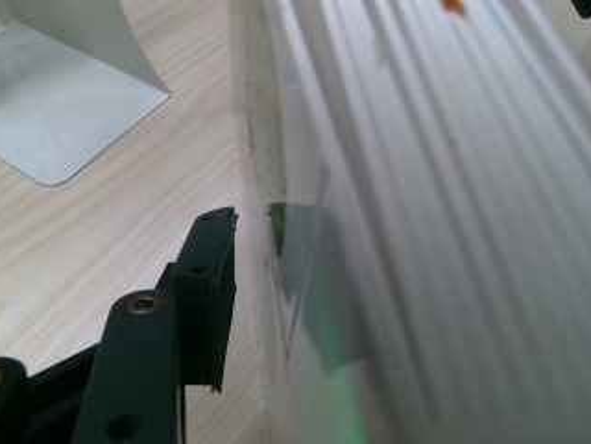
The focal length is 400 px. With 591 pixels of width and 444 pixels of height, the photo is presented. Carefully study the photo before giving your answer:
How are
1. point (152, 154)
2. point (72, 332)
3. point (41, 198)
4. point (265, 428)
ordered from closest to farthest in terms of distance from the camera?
point (265, 428) → point (72, 332) → point (41, 198) → point (152, 154)

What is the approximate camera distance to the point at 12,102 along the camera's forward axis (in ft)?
0.680

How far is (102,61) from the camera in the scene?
0.232 m

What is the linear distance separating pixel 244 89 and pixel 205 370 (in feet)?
0.615

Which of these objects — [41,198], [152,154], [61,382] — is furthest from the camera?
[152,154]

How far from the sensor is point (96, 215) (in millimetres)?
171

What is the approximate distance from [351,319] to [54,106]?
0.626 ft

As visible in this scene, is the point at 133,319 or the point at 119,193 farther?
the point at 119,193

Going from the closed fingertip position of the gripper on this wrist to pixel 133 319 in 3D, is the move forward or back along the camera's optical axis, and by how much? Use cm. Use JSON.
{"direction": "back", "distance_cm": 5.0}

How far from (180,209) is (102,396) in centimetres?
13.4

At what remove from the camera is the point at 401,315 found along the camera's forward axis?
0.146 metres

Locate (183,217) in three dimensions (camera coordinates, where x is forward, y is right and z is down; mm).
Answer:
(175, -50, -2)

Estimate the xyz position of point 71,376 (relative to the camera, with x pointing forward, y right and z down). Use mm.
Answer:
(59, -35, 24)

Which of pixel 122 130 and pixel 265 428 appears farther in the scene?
pixel 122 130

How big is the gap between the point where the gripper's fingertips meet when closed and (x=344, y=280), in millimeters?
51

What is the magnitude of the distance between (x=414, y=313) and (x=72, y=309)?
0.127 metres

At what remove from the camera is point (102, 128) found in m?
0.201

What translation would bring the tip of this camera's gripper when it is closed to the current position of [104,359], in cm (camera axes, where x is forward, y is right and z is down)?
(-5.9, -2.8, 1.2)

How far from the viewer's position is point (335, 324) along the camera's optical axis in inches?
5.63

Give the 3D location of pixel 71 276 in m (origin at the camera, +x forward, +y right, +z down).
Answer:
(0.153, -0.090, 0.022)

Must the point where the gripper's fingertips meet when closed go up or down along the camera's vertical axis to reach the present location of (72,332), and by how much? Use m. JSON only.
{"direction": "down", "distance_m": 0.033}

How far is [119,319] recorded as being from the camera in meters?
0.064

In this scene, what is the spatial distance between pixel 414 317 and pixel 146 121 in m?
0.162

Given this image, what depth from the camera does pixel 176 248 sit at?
0.165 meters

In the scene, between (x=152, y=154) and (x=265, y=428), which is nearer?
(x=265, y=428)

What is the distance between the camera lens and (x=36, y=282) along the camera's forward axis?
0.493ft

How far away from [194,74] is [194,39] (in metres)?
0.039
